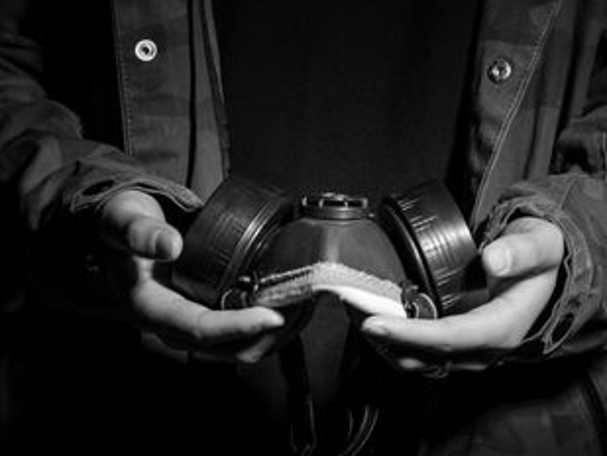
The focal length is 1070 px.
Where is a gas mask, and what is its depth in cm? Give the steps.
Pixel: (331, 252)
Endpoints: (185, 244), (476, 256)
Size in the image = √((476 − 185)² + (256 − 244)²) = 291 px
Actual size ≈ 19.0 cm
Distance from the camera = focal length × actual size / size in the image = 1070 × 19.0 / 291 = 69.9 cm
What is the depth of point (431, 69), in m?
0.874
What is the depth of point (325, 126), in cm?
88.8
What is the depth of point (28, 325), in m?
0.926
